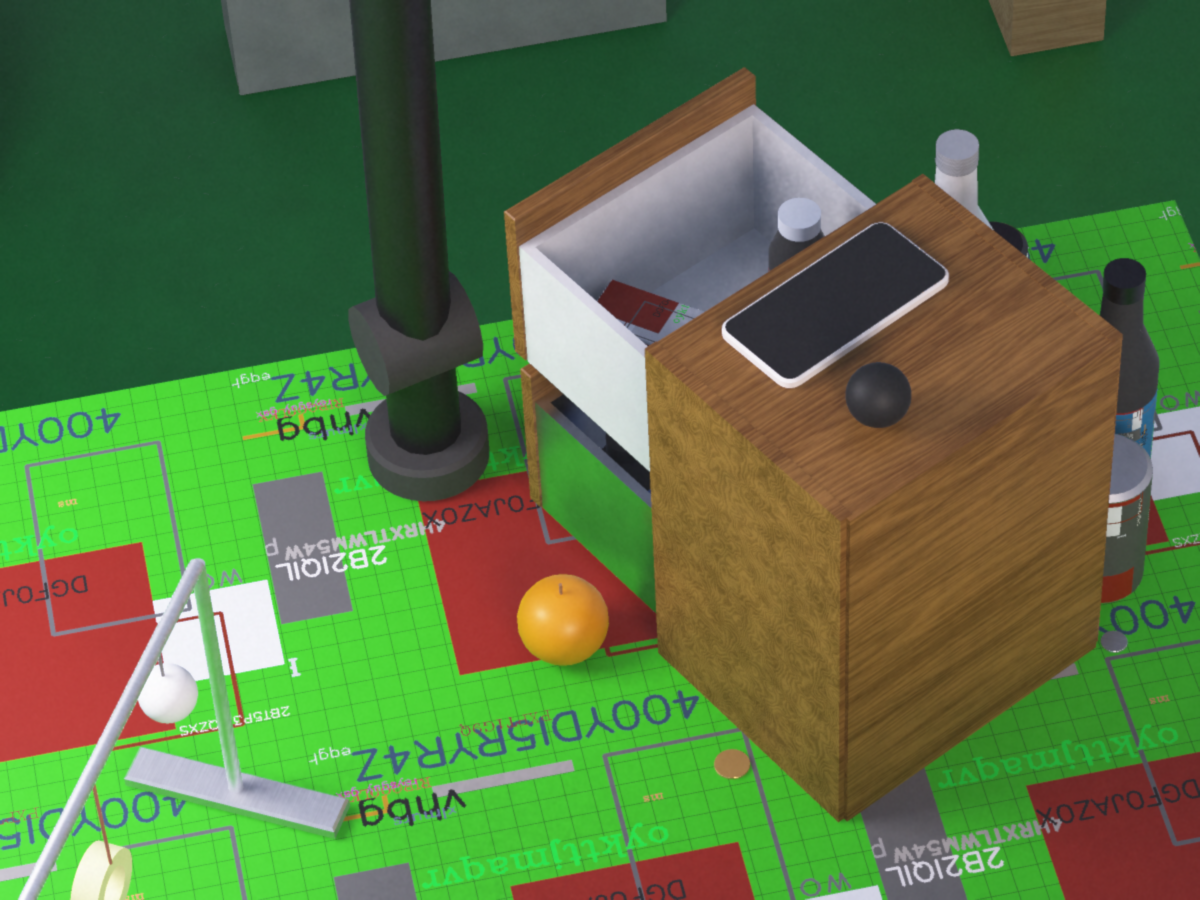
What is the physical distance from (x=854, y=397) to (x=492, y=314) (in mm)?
1668

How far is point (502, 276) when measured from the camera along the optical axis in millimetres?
4428

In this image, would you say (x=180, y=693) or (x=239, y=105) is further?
(x=239, y=105)

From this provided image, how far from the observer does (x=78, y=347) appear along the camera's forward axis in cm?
438.5

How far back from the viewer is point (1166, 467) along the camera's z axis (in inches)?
124.99

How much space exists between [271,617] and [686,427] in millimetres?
429

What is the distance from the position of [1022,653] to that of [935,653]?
110mm

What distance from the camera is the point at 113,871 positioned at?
110.55 inches

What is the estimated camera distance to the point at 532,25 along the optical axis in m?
4.629

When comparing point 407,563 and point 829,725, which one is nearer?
point 829,725

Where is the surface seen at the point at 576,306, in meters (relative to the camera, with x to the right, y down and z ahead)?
(-0.016, -0.099, 2.925)

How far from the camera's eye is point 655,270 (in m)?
3.064

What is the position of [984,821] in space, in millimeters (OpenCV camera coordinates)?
(270, 260, 2968)

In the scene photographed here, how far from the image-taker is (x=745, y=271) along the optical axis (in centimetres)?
308.7

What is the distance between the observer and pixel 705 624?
2982 mm

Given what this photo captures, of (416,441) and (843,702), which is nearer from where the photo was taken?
(843,702)

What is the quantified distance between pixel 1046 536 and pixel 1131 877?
0.245 m
